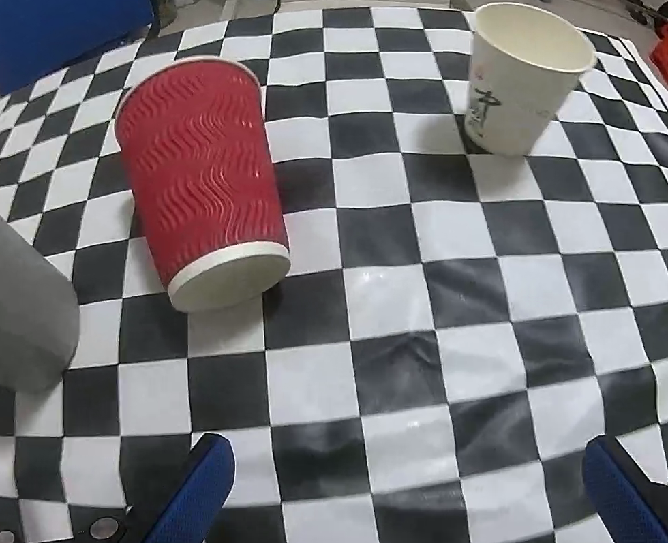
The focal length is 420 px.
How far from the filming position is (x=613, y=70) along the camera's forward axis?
1.016 ft

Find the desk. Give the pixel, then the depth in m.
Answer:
[411, 333], 0.206 m

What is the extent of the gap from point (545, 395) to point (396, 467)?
0.282 ft

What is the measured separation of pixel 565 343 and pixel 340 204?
14.8cm

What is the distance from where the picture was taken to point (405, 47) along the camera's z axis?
0.305m

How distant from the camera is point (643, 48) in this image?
155.6 cm

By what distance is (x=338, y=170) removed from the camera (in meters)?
0.250

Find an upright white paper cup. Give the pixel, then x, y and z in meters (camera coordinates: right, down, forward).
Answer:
(520, 81), at (0.093, -0.104, 0.191)

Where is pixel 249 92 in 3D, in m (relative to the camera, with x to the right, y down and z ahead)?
(-0.045, -0.091, 0.200)

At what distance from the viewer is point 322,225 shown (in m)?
0.234

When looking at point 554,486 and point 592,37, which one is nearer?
point 554,486

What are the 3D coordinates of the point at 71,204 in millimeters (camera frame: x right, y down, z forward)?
(-186, -51, 252)

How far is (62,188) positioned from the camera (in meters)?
0.259

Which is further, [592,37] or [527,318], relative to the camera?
[592,37]

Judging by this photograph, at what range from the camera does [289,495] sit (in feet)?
0.576

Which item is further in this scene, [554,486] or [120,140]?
[120,140]

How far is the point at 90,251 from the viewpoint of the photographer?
0.772ft

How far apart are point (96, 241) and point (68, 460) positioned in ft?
0.430

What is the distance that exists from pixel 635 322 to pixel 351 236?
0.178 metres
